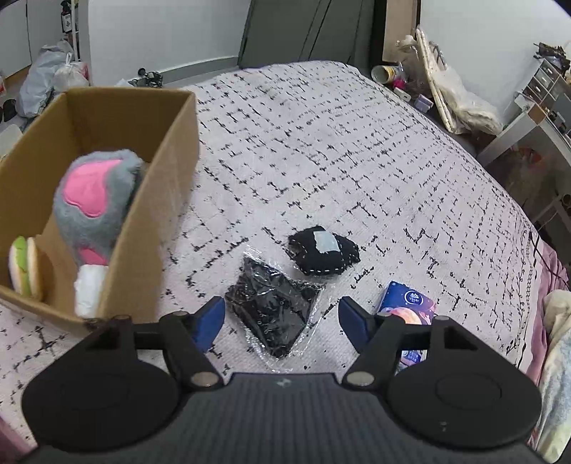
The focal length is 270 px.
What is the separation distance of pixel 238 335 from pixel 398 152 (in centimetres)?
36.6

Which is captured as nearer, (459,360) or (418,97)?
(459,360)

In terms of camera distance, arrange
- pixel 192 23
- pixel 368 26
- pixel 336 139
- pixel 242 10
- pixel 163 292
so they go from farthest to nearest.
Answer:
pixel 242 10, pixel 192 23, pixel 368 26, pixel 336 139, pixel 163 292

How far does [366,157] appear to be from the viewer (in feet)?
1.137

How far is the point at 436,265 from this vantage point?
0.873 ft

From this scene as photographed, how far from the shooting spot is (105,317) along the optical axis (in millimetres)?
96

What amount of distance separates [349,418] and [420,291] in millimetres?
237

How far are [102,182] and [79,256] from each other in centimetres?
5.8

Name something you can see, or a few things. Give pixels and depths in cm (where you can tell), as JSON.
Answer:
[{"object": "bed", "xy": [339, 150], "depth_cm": 33.7}, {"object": "open brown cardboard box", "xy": [128, 122], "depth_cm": 21.0}, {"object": "clear crinkly bag", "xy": [272, 310]}]

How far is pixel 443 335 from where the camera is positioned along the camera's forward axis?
2.90 inches

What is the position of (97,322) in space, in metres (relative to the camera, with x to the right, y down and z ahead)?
(-0.082, 0.038, 0.092)

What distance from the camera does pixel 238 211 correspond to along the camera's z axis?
254 mm

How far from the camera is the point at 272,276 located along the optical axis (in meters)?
0.201

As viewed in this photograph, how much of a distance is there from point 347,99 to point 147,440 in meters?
0.528

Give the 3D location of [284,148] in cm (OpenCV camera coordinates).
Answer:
(0.2, -11.1, 31.9)

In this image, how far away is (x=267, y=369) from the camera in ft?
0.581

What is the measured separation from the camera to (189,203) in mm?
249

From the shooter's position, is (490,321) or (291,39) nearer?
(490,321)
